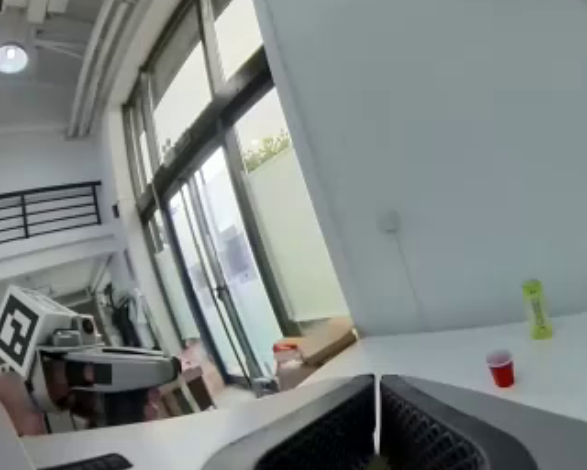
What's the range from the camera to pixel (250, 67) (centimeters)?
189.2 centimeters.
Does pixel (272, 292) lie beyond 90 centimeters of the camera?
Yes.
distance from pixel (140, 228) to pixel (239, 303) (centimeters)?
223.7 centimeters.
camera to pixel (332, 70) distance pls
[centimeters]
118.1 centimeters.
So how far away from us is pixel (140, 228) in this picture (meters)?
3.872 meters.
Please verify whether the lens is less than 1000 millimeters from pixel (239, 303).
No.
